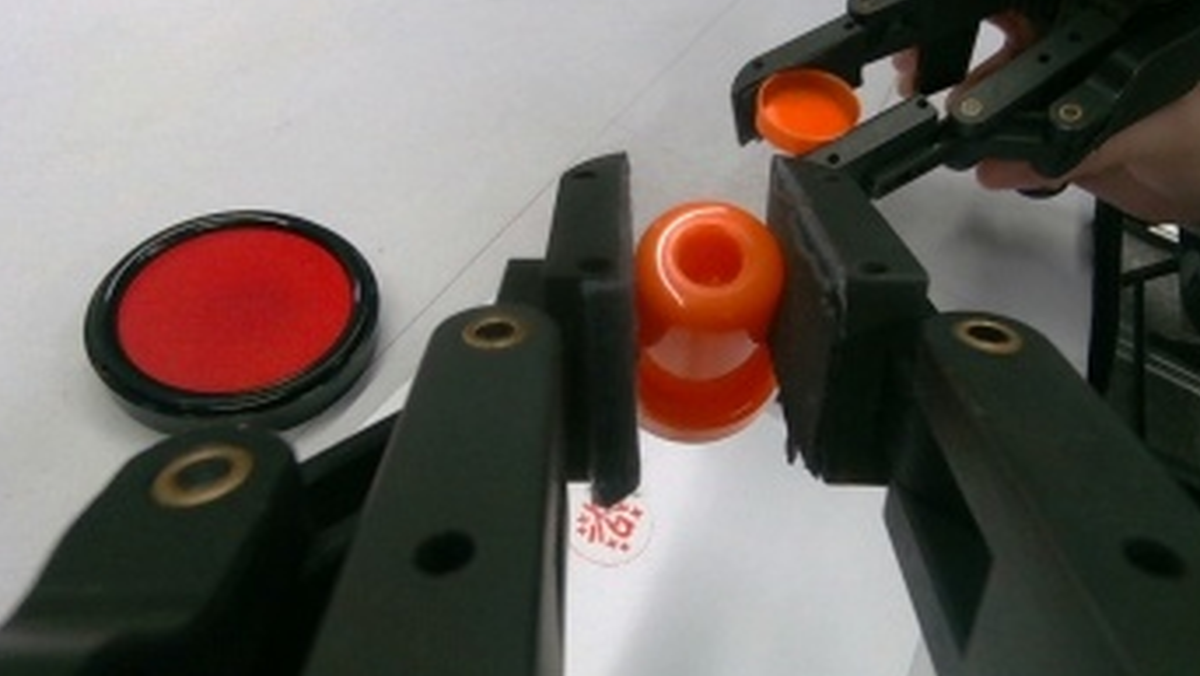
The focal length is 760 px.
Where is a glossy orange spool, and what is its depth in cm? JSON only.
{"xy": [711, 271], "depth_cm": 9.8}
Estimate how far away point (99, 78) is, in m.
0.254
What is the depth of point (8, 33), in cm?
25.9
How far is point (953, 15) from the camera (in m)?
0.215
